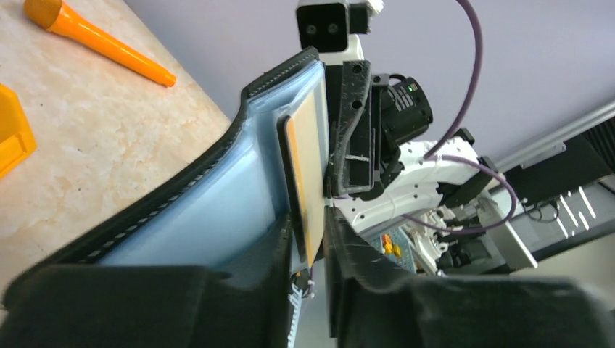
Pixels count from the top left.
farther of pixel (598, 211) and pixel (444, 46)	pixel (598, 211)
camera proximity pixel (530, 247) vs pixel (328, 185)	pixel (328, 185)
camera depth of pixel (62, 110) (cm)	41
pixel (213, 205) range from camera (cm)	9
Euclidean pixel (418, 180)–pixel (598, 211) (cm)	480
